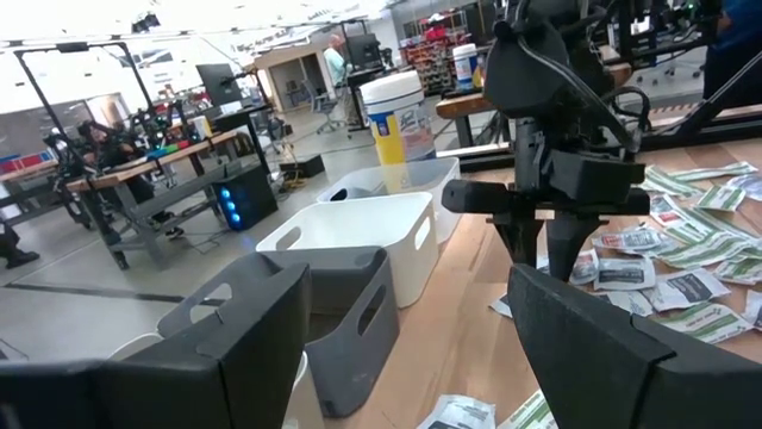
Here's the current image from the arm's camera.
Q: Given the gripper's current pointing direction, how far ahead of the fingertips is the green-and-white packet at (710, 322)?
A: 6.0 inches
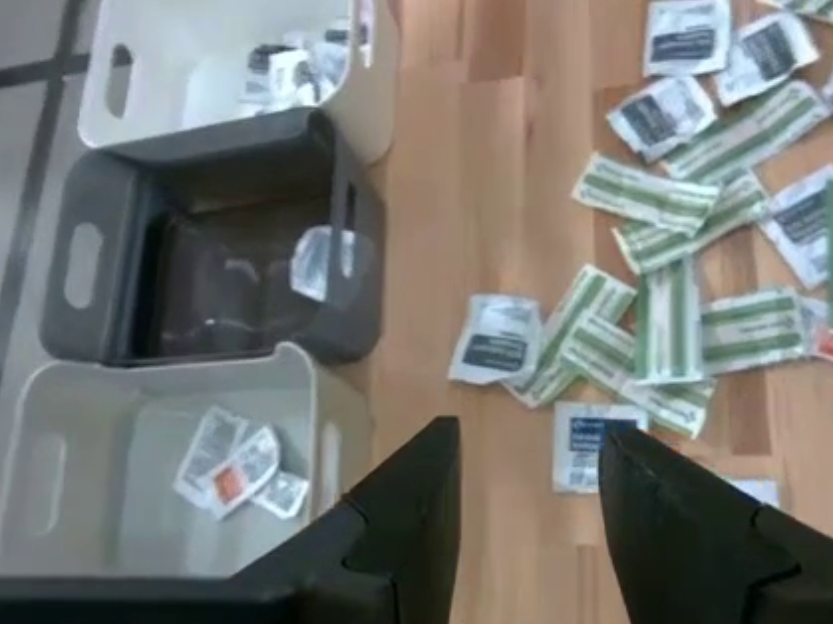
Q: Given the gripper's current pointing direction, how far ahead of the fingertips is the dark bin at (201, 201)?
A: 14.5 inches
